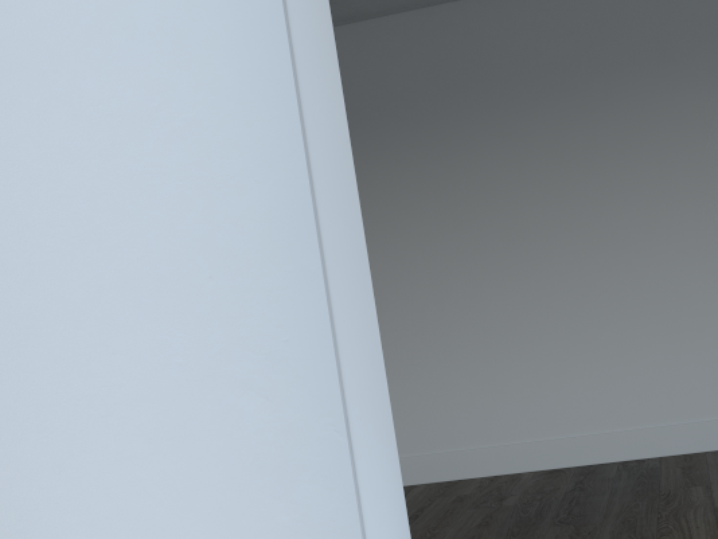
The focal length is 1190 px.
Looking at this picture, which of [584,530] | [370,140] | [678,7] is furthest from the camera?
[370,140]

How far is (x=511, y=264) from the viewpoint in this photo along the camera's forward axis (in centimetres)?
804

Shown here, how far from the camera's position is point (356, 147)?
831 cm

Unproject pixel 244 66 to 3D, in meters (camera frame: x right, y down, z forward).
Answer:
(-0.26, -0.46, 2.69)

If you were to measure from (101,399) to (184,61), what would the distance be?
0.81 m

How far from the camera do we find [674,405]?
306 inches

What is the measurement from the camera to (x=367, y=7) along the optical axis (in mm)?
7931

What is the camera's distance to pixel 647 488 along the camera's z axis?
22.2 ft

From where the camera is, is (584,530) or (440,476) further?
(440,476)

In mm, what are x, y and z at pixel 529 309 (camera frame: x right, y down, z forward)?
(1138, 267, 8009)

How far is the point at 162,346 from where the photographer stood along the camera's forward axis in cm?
274

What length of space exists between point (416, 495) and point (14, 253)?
529 cm

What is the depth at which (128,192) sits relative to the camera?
2.76m

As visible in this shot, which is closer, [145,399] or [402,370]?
[145,399]

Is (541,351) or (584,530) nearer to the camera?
(584,530)

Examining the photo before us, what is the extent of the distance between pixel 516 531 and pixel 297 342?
381 cm

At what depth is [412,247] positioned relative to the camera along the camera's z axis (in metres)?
8.21

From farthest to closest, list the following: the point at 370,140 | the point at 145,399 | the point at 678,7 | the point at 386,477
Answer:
the point at 370,140, the point at 678,7, the point at 145,399, the point at 386,477

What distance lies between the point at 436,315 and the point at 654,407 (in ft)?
5.09

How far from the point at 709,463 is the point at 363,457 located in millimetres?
5442

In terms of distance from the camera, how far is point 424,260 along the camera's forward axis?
8.19 meters

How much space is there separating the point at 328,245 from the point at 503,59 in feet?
19.6

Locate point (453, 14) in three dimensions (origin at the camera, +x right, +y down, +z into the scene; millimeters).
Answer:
(653, -1759, 8122)
